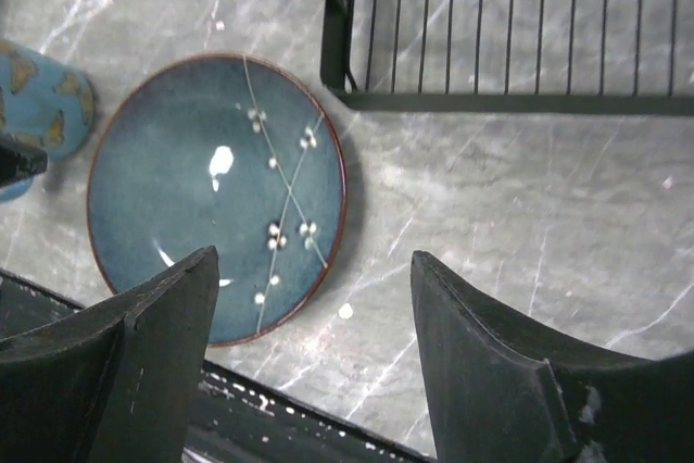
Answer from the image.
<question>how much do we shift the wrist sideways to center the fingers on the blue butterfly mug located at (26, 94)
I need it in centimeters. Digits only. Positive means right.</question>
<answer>-21.8</answer>
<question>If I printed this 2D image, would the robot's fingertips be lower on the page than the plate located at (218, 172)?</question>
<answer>yes</answer>
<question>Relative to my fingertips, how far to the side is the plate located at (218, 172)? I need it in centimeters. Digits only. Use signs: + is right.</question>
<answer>-8.1</answer>
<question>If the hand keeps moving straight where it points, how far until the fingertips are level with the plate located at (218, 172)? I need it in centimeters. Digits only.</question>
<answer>16.7</answer>
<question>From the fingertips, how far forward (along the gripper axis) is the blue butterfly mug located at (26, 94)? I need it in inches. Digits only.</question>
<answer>7.7</answer>
